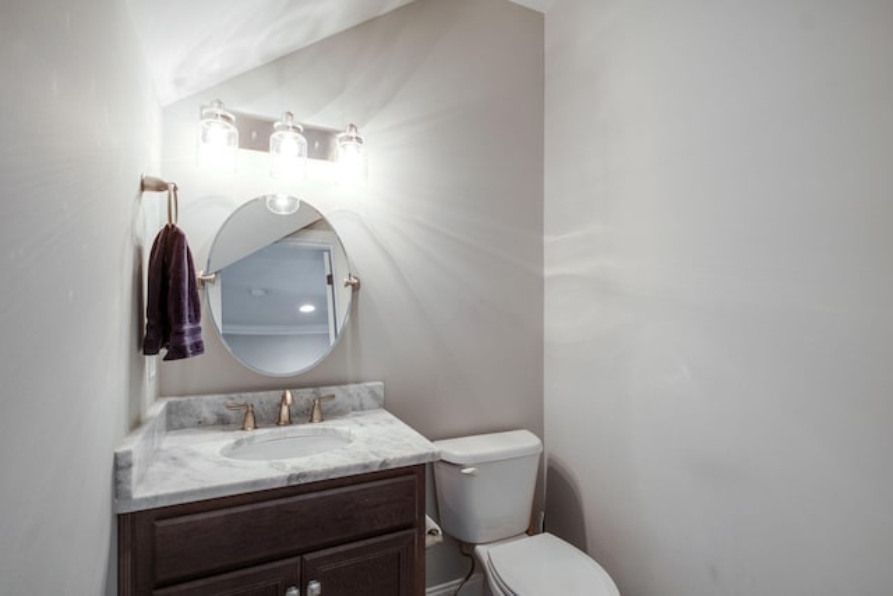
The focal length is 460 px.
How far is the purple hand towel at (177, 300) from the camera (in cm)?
122.9
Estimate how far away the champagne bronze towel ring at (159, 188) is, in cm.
122.7
